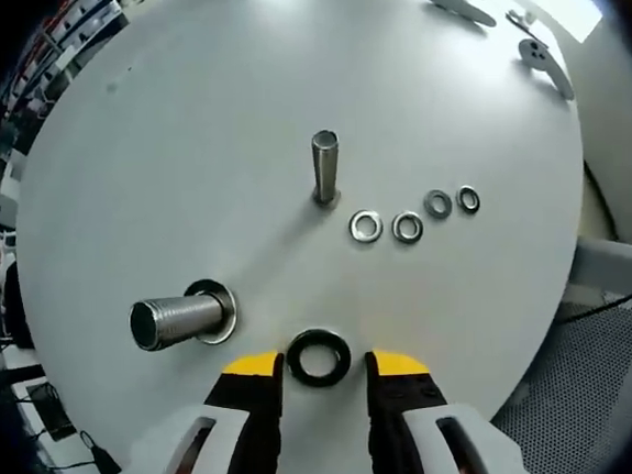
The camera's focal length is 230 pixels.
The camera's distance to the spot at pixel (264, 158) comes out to 5.7 in.
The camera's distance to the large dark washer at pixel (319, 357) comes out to 4.7 in.
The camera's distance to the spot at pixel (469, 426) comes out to 1.5 in.
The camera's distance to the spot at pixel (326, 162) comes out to 3.4 in.
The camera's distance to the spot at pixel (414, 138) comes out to 5.6 in.
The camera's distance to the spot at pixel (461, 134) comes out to 5.6 in.
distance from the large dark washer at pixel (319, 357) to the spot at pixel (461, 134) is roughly 7.4 in
